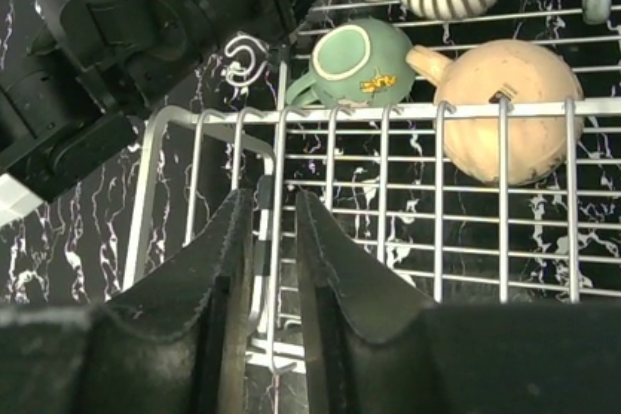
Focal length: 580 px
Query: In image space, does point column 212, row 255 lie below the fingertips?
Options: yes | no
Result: yes
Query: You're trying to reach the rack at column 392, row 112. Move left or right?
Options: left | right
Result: right
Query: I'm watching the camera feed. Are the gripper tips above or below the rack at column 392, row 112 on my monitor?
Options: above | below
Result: below
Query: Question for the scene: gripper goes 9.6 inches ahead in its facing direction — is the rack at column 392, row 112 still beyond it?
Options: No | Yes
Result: No
